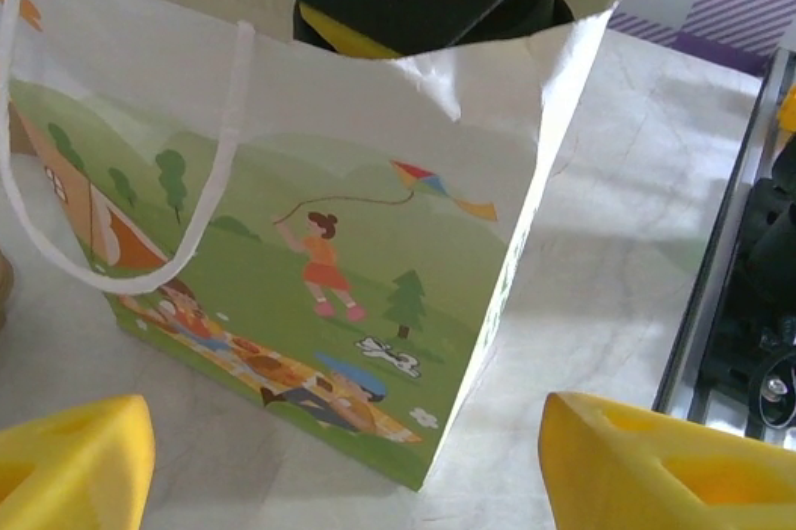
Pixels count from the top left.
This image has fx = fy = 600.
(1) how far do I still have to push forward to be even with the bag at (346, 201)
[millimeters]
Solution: 73 millimeters
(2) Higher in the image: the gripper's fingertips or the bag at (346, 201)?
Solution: the bag at (346, 201)
